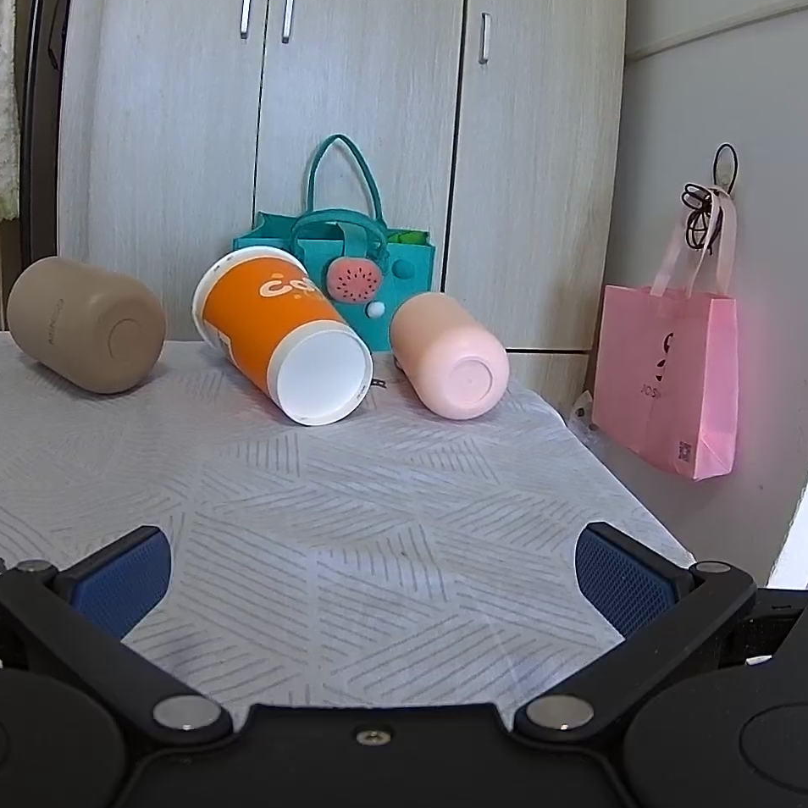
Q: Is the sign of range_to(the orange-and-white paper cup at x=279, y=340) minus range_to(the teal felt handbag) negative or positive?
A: negative
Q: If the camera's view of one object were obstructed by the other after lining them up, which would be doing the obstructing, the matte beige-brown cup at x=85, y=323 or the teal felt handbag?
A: the matte beige-brown cup
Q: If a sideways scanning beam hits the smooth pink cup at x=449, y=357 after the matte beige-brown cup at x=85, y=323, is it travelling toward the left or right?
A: right
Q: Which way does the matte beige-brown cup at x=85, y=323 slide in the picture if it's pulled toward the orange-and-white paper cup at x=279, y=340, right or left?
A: right
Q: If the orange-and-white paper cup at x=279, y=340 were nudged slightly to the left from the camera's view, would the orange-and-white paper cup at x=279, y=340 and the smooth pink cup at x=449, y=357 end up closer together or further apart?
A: further apart
